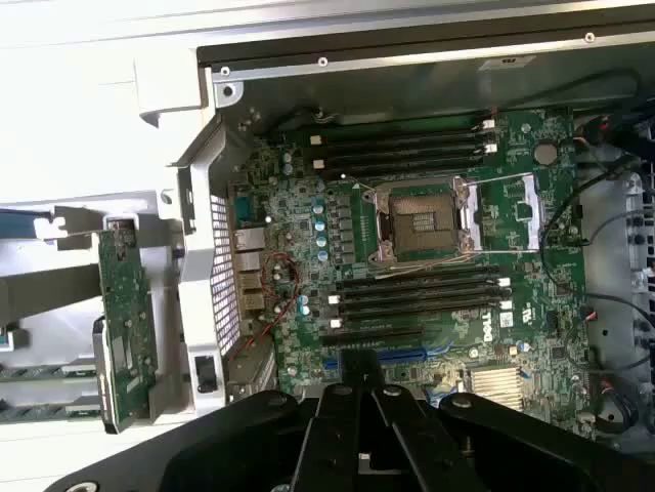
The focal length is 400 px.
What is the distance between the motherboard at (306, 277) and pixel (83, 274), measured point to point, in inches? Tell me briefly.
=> approx 7.6 inches
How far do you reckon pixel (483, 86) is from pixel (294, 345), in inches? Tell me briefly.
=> That's roughly 10.2 inches.
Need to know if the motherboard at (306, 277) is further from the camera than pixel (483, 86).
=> Yes
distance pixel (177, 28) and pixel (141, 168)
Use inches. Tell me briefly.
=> Just about 5.3 inches.
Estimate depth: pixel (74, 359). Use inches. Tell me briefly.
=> Estimated at 14.6 inches.
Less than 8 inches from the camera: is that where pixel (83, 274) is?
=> No
